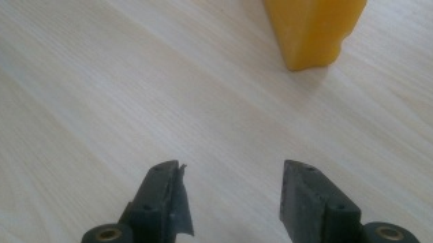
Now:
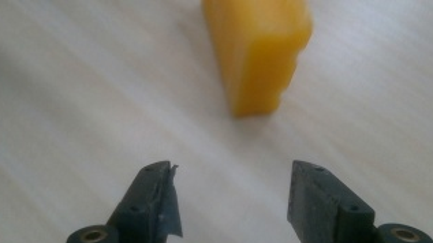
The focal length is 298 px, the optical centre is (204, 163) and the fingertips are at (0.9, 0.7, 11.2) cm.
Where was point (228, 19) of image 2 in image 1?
out of view
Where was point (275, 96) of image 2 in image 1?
[335, 45]
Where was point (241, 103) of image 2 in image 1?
[299, 56]
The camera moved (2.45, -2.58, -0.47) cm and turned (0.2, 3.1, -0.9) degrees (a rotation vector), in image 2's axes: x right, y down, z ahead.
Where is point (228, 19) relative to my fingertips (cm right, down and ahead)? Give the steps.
Same point in image 1: out of view, so can't triangulate
Depth ~ 15.4 cm
Right of the camera = (x - centre x) * depth / focal length = (228 - 204) * 15.4 / 298 = 1.2 cm
Down from the camera = (y - centre y) * depth / focal length = (19 - 163) * 15.4 / 298 = -7.4 cm
From the fingertips = (right, down, depth) - fingertips = (1.2, -7.4, 15.4) - (0.9, 0.7, 11.2) = (0.3, -8.1, 4.2) cm
Would closing now pinch that exact spot? no
